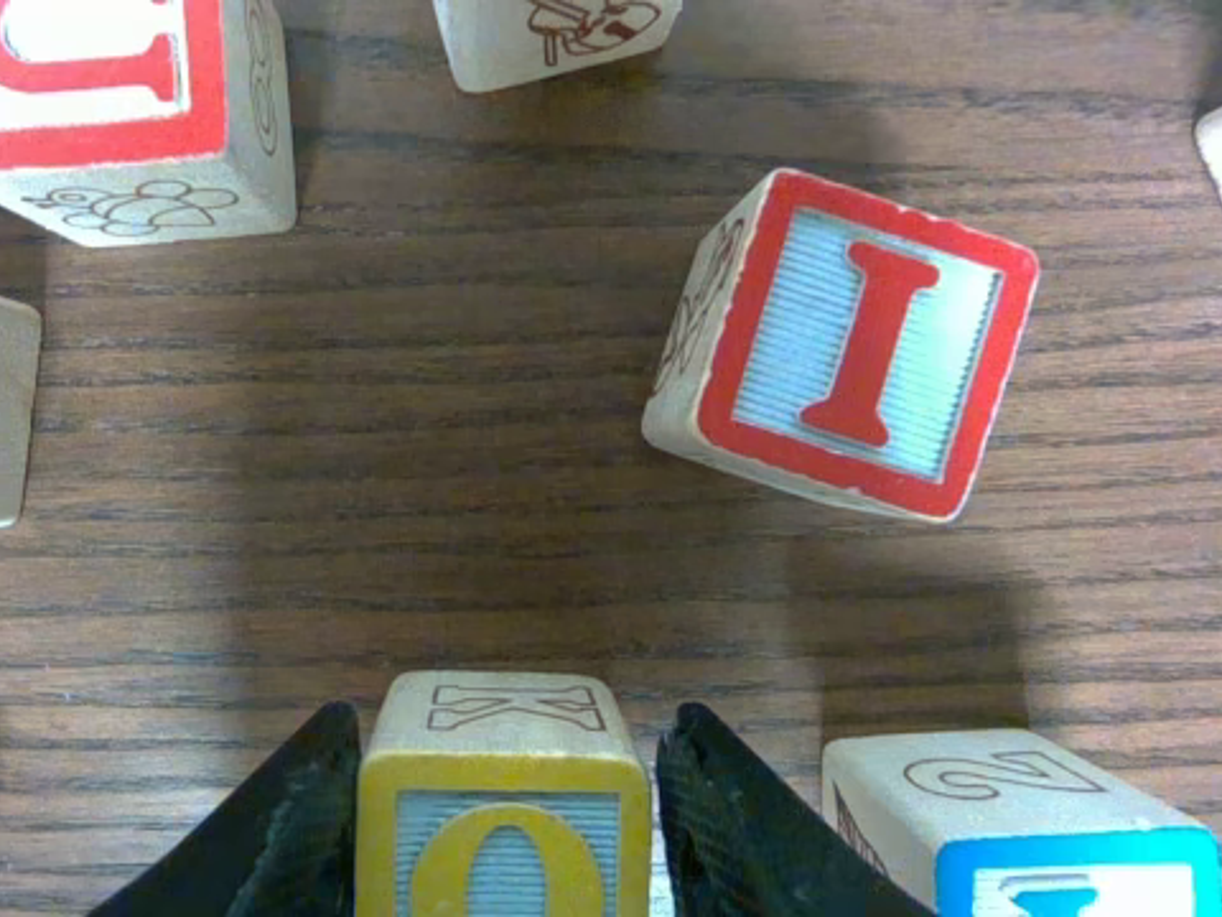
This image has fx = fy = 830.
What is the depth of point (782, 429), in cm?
8.4
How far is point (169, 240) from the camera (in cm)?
11.1
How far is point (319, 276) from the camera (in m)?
0.112
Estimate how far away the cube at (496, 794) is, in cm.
8.0
